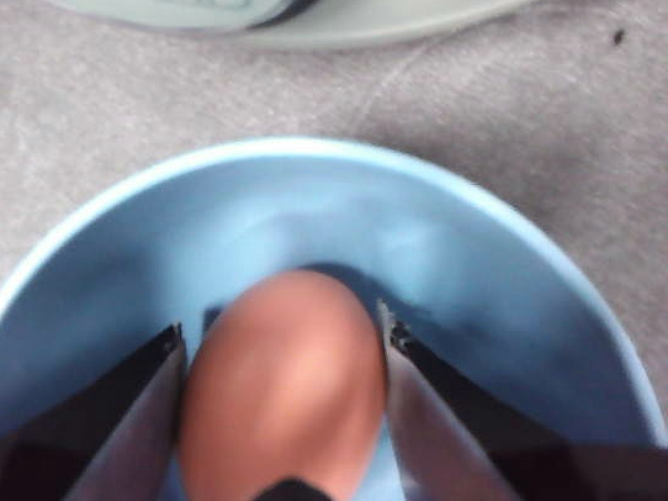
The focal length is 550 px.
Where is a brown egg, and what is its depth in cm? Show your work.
Position in the image: (286, 395)
Edge pixels: (184, 399), (385, 399)
Span in the image = 385 - 184 = 201 px
True span: about 4.2 cm
Distance from the camera = focal length * true span / span in the image = 550 * 4.2 / 201 = 11.5 cm
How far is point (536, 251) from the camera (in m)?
0.090
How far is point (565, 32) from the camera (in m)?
0.147
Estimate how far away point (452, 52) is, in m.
0.151
